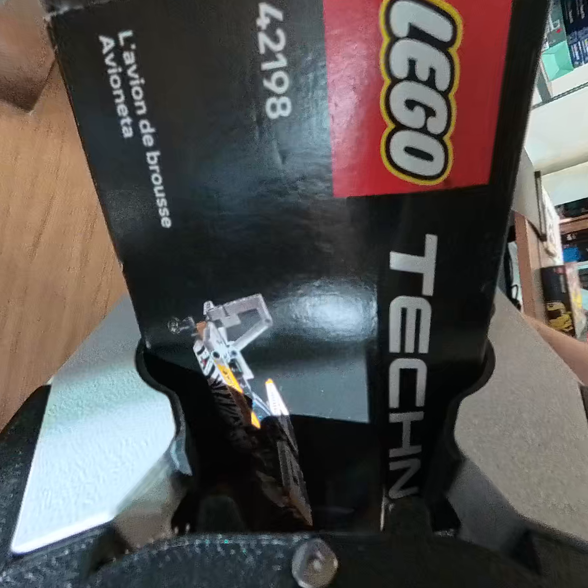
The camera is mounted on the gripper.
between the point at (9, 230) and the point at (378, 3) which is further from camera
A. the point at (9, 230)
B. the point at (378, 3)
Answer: A. the point at (9, 230)
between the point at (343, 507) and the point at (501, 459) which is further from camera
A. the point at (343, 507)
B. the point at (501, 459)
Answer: A. the point at (343, 507)
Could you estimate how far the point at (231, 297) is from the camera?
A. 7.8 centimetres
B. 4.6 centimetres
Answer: A. 7.8 centimetres
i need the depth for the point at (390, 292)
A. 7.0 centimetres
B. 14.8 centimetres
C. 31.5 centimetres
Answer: A. 7.0 centimetres
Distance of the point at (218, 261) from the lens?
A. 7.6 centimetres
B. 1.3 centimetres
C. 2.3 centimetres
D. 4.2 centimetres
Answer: A. 7.6 centimetres
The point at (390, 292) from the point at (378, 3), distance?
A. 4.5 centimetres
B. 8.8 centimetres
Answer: A. 4.5 centimetres
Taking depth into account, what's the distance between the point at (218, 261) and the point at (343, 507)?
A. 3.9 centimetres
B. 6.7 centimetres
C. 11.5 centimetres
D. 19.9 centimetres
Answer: B. 6.7 centimetres
